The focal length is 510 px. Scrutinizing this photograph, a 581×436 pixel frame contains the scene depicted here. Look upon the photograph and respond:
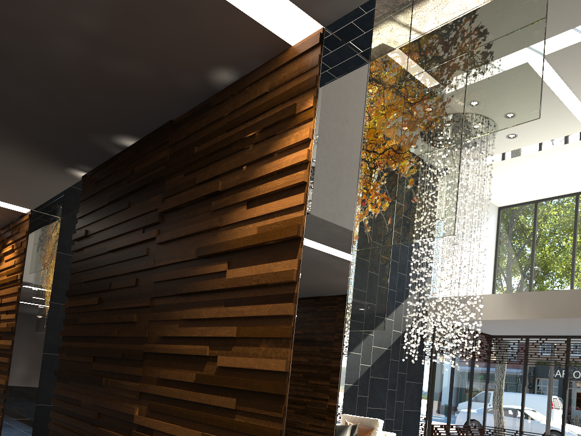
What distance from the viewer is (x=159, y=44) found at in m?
2.69

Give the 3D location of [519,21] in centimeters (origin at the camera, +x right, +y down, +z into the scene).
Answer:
(128, -107, 320)

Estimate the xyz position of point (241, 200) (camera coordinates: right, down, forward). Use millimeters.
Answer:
(-234, -79, 2541)

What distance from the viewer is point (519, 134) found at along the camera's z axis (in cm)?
953

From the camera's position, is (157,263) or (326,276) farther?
(157,263)

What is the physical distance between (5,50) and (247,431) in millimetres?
2289

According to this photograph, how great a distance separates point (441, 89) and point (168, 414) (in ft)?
8.45

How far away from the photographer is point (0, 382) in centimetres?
514

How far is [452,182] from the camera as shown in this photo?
3194 mm

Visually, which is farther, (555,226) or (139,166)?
(555,226)

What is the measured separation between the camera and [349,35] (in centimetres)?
248

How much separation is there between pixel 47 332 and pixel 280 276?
4.27 metres

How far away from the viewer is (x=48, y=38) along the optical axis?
2.74 meters

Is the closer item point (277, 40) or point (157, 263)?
point (277, 40)

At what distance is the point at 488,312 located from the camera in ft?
31.6

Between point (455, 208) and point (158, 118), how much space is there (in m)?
1.89

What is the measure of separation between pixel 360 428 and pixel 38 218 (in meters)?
4.72

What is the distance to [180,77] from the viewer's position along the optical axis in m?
2.93

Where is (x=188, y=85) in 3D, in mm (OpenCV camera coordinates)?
(-549, -688, 2998)

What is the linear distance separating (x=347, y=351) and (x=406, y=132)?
564 cm

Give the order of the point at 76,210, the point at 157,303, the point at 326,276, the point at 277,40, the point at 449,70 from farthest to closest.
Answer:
the point at 76,210, the point at 449,70, the point at 157,303, the point at 277,40, the point at 326,276

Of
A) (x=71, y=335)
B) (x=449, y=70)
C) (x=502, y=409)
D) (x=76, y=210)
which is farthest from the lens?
(x=502, y=409)

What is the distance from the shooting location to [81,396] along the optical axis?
3484mm
